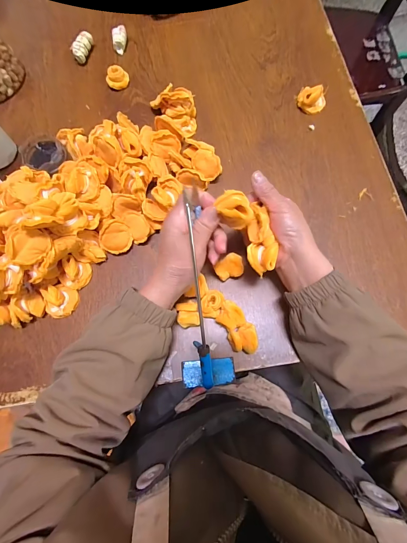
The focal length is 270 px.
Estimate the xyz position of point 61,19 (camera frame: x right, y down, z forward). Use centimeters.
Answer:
(-28.7, -50.9, 54.5)

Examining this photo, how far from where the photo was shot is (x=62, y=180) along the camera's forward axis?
36.9 centimetres

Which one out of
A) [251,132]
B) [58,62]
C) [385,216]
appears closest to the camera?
[385,216]

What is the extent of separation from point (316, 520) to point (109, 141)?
0.447 m

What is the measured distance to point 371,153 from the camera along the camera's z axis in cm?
43.2

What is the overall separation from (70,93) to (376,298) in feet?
2.004

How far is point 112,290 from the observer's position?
0.390 m

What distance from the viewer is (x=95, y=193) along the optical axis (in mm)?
380

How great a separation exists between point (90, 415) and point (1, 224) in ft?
0.806

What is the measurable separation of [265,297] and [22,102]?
1.778 feet

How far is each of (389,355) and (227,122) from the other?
16.48 inches

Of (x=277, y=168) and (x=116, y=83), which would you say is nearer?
(x=277, y=168)

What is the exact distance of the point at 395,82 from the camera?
0.877 metres

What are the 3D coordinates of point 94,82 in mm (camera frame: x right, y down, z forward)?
(-200, -347, 496)

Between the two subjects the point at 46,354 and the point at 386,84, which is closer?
the point at 46,354

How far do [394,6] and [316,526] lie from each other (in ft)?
4.620

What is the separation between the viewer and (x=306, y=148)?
0.444 meters

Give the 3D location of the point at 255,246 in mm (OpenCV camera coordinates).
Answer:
(63, -30, 325)

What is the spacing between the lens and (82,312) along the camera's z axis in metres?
0.379

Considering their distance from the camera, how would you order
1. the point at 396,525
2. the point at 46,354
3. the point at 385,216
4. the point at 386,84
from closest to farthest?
the point at 396,525
the point at 46,354
the point at 385,216
the point at 386,84

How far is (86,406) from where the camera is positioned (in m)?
0.281

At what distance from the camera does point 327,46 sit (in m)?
0.498

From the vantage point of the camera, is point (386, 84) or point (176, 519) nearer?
point (176, 519)
